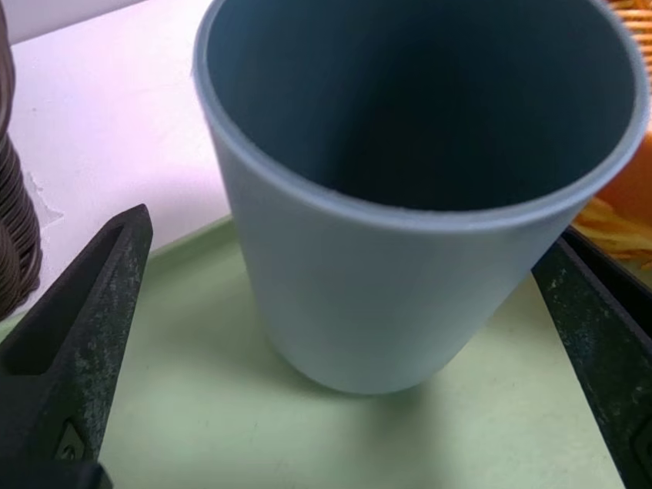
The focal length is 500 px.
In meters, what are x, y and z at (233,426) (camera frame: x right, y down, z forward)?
(-0.028, 0.055, 0.150)

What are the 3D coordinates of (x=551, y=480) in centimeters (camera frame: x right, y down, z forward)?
(6.4, 6.7, 14.5)

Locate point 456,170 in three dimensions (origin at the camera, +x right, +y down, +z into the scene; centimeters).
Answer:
(3.4, -2.0, 13.3)

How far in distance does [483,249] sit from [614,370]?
4.0cm

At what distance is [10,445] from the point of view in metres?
0.060

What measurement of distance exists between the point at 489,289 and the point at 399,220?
32 millimetres

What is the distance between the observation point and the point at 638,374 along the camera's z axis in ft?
0.272

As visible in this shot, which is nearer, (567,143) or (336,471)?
(567,143)

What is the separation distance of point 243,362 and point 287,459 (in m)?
0.033

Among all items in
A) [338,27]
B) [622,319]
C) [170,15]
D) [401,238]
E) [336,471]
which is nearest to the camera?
[401,238]

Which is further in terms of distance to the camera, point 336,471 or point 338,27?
point 336,471

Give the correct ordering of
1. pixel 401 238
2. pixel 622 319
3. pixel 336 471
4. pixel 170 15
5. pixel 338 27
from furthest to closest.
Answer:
pixel 170 15 > pixel 336 471 > pixel 338 27 > pixel 622 319 > pixel 401 238

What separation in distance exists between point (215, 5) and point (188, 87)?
15.6 cm

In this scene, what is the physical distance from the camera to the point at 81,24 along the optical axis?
0.256 metres

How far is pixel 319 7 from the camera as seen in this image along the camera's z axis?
0.105 metres

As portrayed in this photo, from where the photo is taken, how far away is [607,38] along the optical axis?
0.275ft

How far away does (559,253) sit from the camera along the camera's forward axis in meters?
0.106

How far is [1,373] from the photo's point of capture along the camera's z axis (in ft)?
0.230

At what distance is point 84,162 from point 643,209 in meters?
0.199

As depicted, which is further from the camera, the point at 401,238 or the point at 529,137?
the point at 529,137

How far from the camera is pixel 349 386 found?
0.140 m

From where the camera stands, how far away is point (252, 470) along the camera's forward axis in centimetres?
14.4

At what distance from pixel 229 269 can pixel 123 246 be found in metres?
0.077
